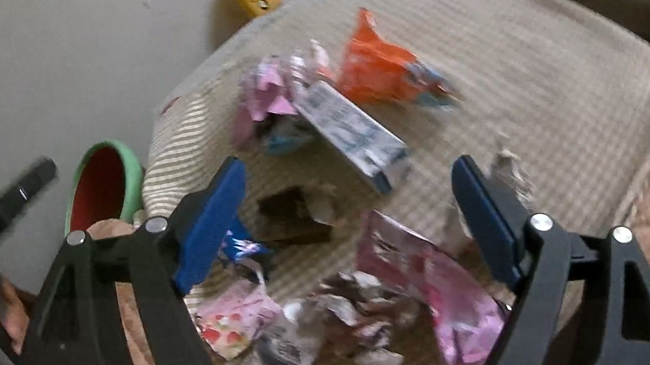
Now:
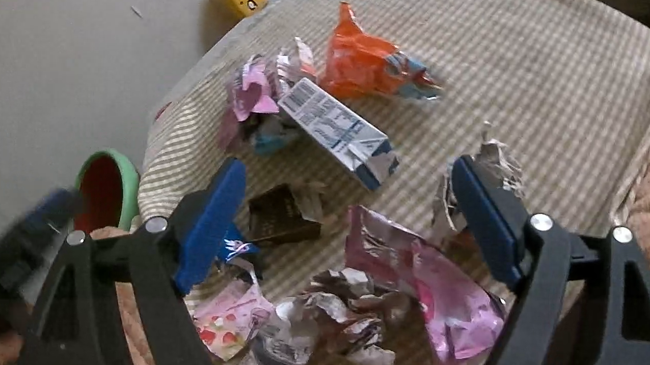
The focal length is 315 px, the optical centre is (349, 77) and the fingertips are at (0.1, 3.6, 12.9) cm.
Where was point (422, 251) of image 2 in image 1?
[433, 257]
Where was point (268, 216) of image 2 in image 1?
[278, 217]
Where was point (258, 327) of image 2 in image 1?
[263, 328]
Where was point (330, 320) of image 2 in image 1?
[339, 322]
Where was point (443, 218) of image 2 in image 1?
[457, 226]
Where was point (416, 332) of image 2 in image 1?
[421, 336]
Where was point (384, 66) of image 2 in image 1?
[402, 73]
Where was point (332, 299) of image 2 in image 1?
[342, 301]
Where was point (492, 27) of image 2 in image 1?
[506, 40]
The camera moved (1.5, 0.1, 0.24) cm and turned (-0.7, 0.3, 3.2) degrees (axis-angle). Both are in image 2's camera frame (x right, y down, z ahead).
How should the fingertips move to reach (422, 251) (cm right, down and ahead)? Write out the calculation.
In image 1: (433, 257)
Lens distortion: too large to triangulate
Estimated depth ≈ 18.4 cm
Right of the camera ≈ 4.9 cm
Down from the camera ≈ 11.7 cm
Offset = (right, down, depth) - fingertips = (4.9, 11.7, 18.4) - (0.1, 3.6, 12.9) = (4.8, 8.1, 5.5) cm
Would the fingertips close on that exact spot? no
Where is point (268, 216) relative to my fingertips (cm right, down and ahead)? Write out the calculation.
In image 1: (278, 217)
Lens distortion: too large to triangulate
Estimated depth ≈ 25.8 cm
Right of the camera ≈ -7.3 cm
Down from the camera ≈ 12.7 cm
Offset = (right, down, depth) - fingertips = (-7.3, 12.7, 25.8) - (0.1, 3.6, 12.9) = (-7.4, 9.1, 12.9) cm
Would the fingertips close on that exact spot? no
